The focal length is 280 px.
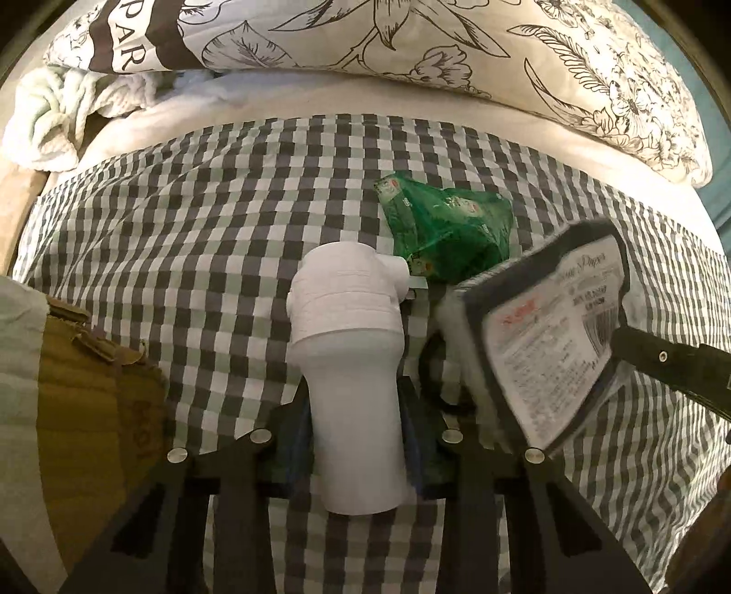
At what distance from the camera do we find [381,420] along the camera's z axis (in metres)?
0.09

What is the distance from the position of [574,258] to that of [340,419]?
12.3 cm

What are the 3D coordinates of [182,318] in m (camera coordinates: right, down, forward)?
(-0.089, 0.003, 0.126)

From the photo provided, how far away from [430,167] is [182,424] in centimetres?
19.7

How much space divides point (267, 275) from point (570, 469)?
18.8 cm

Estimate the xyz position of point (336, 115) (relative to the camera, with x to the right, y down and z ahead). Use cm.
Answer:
(-1.3, -14.0, 16.4)

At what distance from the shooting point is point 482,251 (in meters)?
0.11

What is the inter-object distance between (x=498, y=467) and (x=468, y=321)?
4.8 centimetres

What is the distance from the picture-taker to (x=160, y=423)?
106mm

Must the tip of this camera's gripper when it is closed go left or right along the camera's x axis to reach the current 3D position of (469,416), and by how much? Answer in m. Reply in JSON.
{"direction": "right", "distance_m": 0.052}

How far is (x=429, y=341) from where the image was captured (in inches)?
4.90

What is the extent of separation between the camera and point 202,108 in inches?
7.82

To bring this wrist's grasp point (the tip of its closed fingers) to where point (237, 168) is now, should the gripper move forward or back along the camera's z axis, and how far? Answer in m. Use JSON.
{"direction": "forward", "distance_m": 0.022}

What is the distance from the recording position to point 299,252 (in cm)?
13.3

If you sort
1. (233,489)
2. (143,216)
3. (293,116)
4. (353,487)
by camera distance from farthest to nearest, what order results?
(293,116) > (143,216) > (353,487) > (233,489)

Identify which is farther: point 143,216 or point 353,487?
point 143,216

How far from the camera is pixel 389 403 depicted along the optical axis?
92 millimetres

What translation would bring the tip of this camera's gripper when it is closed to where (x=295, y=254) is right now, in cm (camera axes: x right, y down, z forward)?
(-2.9, -6.3, 0.2)

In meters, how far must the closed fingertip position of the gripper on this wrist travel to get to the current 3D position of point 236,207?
0.12

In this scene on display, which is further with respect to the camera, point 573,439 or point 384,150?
point 384,150

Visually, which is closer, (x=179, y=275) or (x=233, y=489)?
(x=233, y=489)

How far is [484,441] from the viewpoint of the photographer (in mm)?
109

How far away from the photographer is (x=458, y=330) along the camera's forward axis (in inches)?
3.50

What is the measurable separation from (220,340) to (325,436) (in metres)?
0.07

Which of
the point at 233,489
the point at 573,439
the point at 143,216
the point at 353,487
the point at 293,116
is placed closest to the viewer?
the point at 233,489

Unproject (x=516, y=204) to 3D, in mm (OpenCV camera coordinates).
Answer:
(98, -66, 142)

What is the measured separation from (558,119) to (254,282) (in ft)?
1.01
